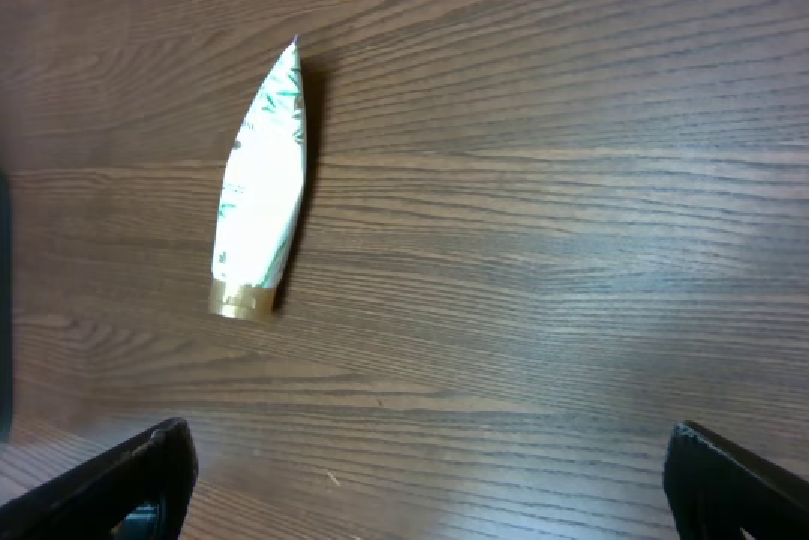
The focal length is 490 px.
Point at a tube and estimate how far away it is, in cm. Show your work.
Location: (262, 185)
Endpoints: (242, 319), (282, 53)
Size in pixels = sqrt((282 - 242)**2 + (319 - 53)**2) = 269 px
Actual size ~ 20.1 cm
Distance = focal length * actual size / size in pixels = 490 * 20.1 / 269 = 36.6 cm
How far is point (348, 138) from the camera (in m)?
0.375
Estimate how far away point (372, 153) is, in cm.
36.5
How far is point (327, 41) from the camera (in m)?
0.386
